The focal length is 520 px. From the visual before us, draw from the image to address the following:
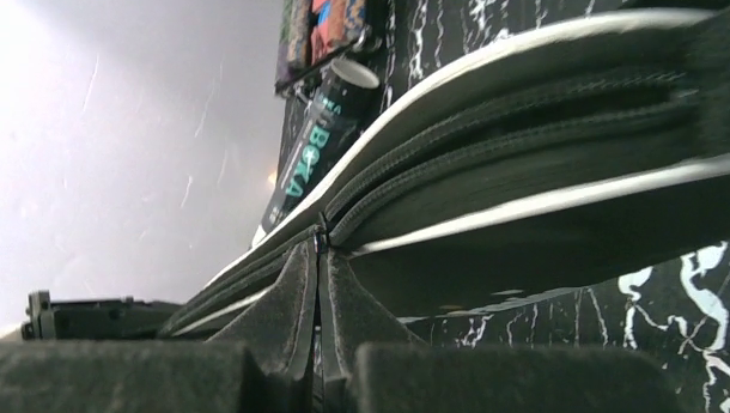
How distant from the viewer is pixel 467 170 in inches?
5.14

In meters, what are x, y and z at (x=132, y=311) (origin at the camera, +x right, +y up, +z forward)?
(-0.159, -0.072, 0.345)

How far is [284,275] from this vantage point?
110 mm

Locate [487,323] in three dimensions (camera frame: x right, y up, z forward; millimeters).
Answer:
(104, -100, 456)

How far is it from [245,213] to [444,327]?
0.546m

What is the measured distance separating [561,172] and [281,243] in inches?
3.36

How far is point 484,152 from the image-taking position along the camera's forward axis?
0.421 ft

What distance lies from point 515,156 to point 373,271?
50 millimetres

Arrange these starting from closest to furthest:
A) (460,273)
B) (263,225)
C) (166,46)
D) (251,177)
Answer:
(460,273)
(263,225)
(166,46)
(251,177)

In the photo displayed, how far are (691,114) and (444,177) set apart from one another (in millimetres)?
54

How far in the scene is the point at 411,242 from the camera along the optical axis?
13.6cm

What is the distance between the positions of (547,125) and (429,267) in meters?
0.050

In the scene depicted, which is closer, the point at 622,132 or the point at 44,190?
the point at 622,132

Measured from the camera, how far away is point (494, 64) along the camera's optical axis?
0.414 feet

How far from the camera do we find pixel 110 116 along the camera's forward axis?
0.824 meters

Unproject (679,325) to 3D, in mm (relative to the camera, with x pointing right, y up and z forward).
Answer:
(188, -71, 326)

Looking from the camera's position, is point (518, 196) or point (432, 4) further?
point (432, 4)

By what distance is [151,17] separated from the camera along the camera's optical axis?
85.2cm

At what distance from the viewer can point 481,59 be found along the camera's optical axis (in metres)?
0.128

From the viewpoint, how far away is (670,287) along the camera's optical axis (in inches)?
13.10

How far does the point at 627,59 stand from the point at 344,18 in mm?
605

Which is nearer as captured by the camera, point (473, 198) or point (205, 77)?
point (473, 198)

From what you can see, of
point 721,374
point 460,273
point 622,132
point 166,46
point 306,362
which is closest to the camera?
point 306,362
